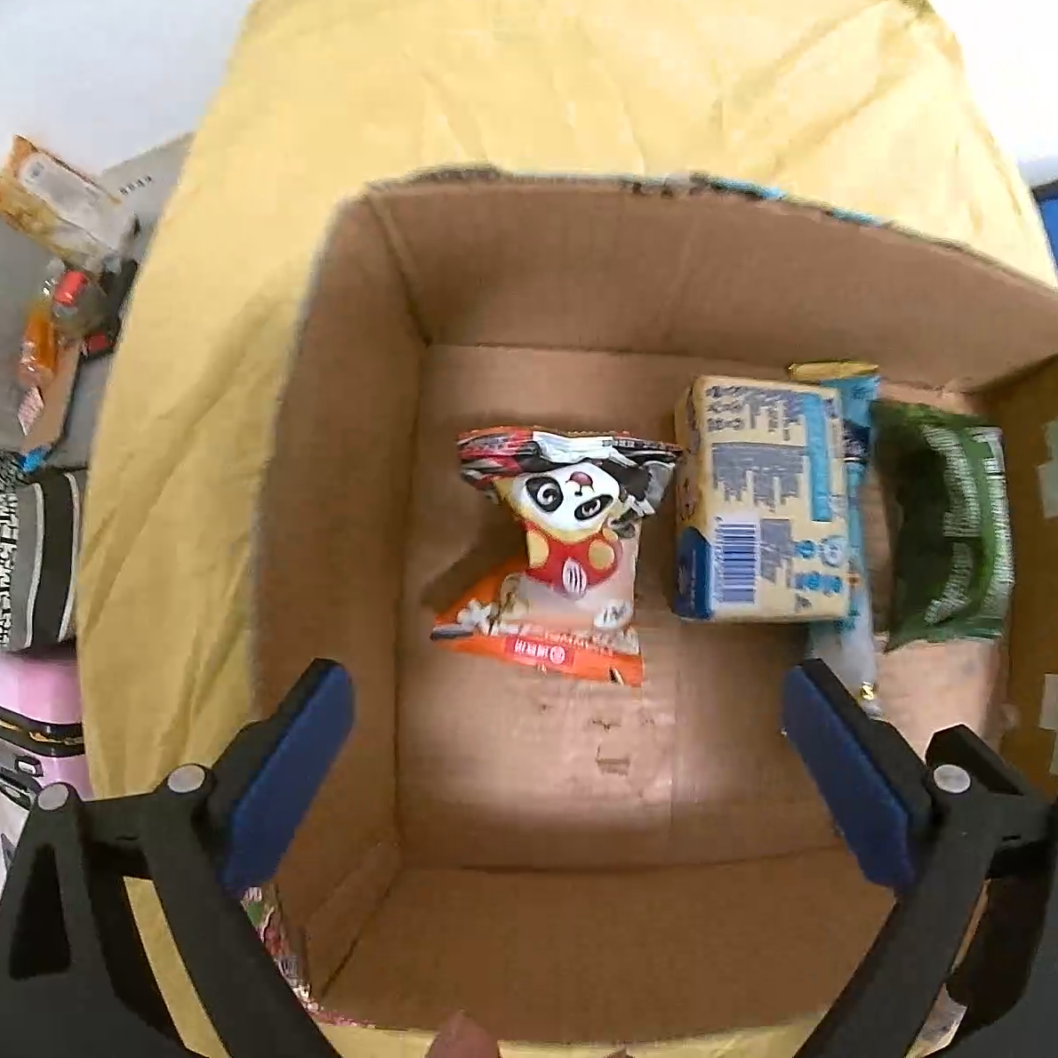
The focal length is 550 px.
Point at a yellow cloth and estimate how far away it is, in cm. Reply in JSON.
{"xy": [647, 48], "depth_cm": 27.5}
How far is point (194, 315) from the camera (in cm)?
25.0
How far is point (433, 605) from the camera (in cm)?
22.2
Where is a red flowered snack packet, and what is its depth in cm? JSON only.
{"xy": [558, 610], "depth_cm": 17.6}
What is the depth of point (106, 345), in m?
0.568
